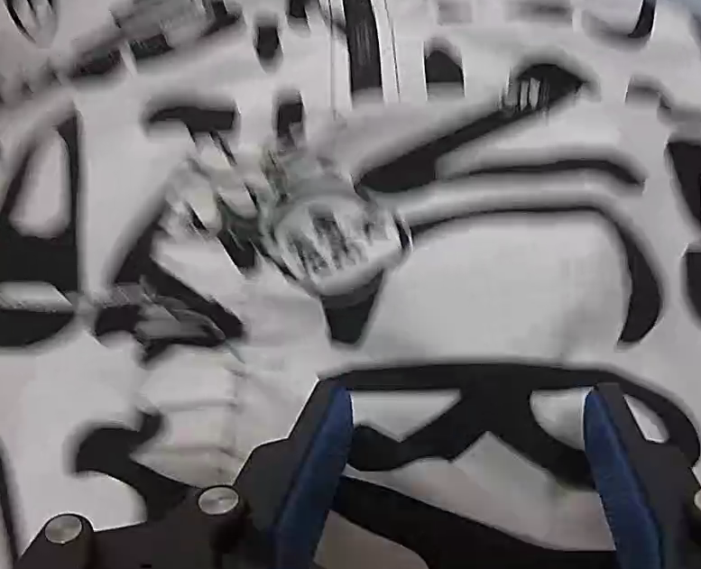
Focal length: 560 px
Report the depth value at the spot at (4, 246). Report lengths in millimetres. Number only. 194
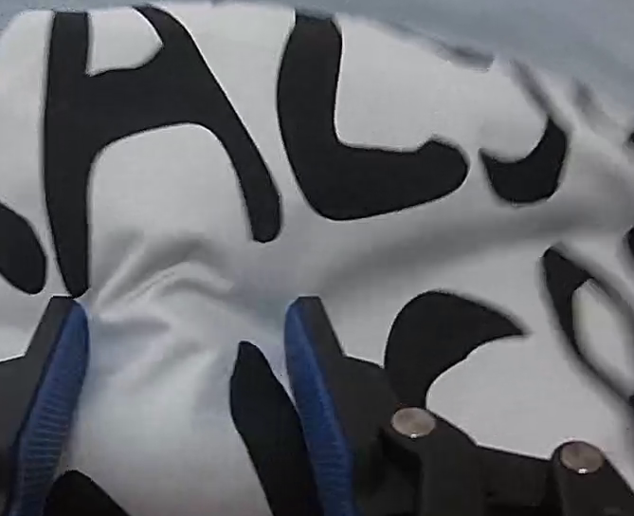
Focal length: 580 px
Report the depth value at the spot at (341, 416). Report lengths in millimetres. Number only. 88
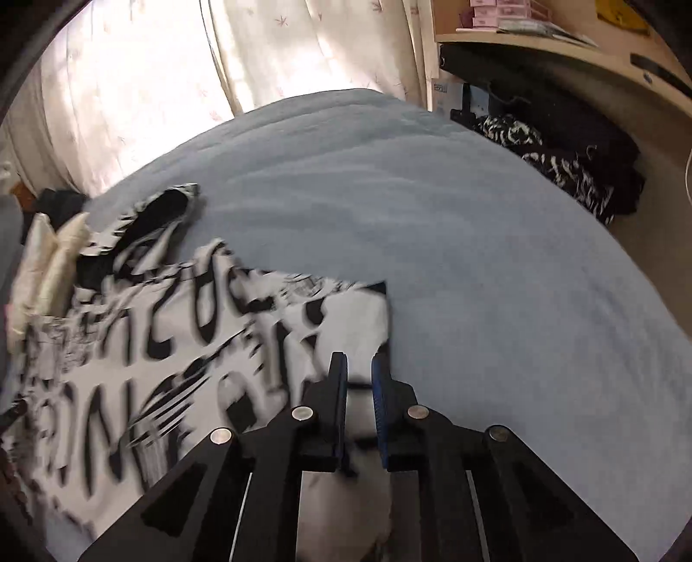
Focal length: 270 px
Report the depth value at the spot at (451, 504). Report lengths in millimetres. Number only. 41
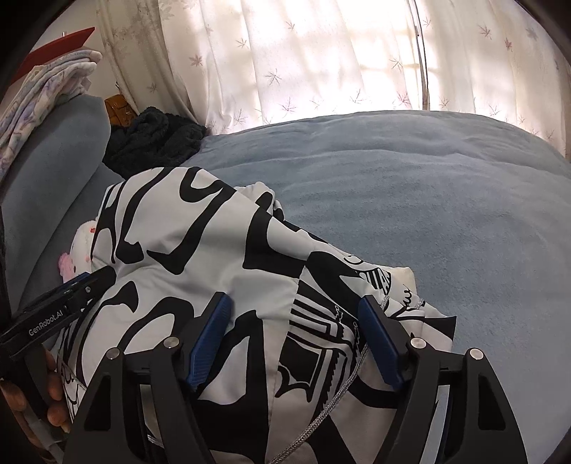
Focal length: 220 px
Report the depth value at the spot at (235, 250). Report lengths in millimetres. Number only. 127
